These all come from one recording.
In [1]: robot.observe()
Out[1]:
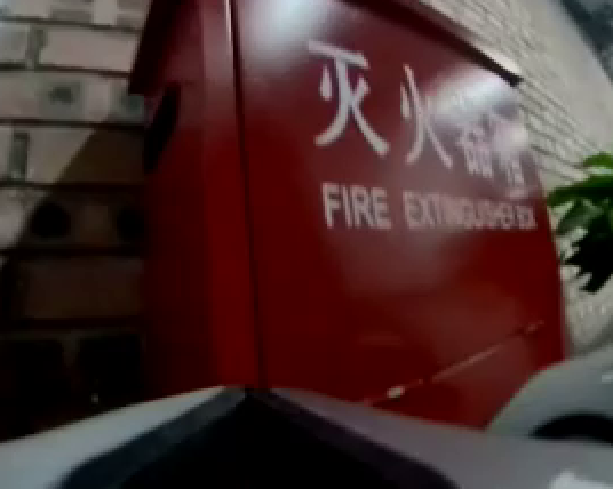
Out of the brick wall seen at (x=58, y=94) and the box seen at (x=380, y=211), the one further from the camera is the brick wall.
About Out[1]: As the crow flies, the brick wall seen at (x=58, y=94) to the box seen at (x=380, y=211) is 12.1 inches.
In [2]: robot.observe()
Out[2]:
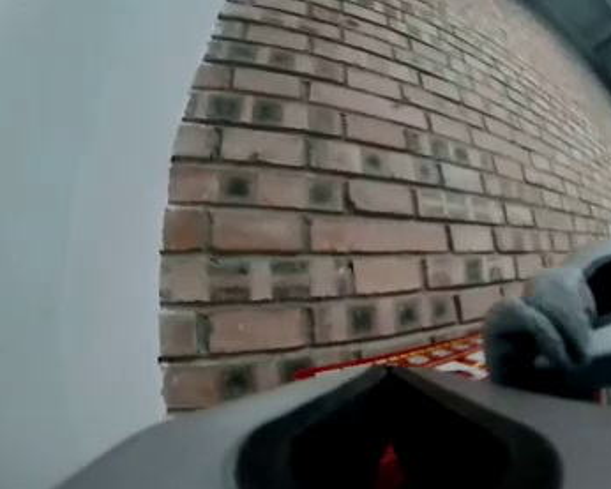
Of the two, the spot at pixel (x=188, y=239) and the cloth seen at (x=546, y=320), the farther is the spot at pixel (x=188, y=239).
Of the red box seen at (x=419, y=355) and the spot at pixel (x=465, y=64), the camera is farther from the spot at pixel (x=465, y=64).
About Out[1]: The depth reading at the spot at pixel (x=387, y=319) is 6.4 inches.
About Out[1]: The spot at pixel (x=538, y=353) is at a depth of 10.2 inches.
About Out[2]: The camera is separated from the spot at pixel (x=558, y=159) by 22.7 inches.
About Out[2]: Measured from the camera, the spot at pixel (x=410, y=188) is 16.1 inches away.
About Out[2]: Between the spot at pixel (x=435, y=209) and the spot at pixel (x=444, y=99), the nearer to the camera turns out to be the spot at pixel (x=435, y=209).
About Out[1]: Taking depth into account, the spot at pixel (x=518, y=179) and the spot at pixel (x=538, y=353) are 5.5 inches apart.
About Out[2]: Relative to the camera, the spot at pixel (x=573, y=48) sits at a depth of 43.9 inches.
